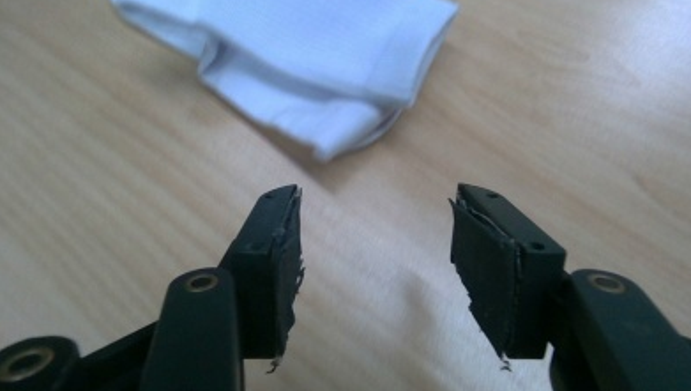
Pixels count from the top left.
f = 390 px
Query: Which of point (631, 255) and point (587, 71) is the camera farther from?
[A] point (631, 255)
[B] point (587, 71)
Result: B
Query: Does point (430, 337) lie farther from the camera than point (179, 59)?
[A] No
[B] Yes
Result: A
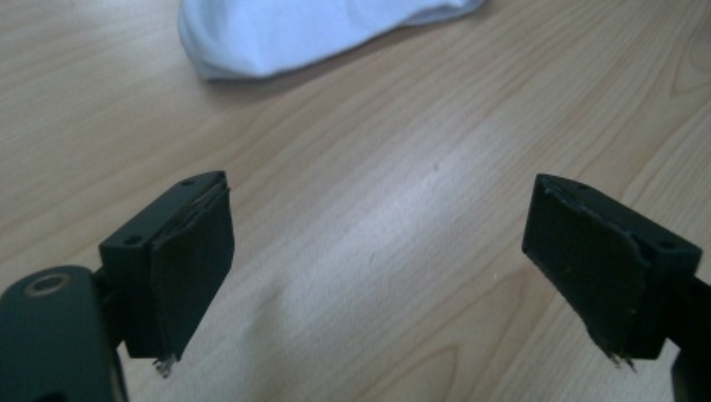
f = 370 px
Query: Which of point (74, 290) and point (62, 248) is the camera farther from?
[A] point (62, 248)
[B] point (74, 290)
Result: A
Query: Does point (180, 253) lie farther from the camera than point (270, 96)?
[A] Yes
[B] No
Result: B
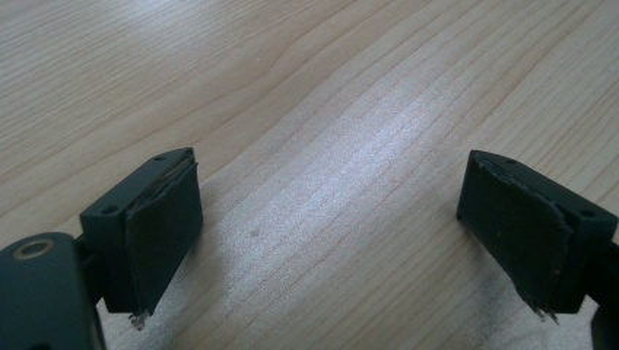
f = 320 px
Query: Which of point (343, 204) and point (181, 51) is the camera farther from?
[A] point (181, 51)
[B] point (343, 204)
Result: A
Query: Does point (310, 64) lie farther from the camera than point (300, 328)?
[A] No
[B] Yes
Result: B
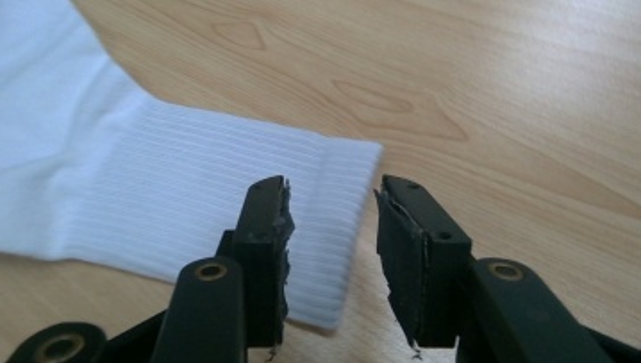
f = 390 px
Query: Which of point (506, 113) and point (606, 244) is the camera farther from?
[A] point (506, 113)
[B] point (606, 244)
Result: A
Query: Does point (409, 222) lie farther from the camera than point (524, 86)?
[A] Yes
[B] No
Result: B
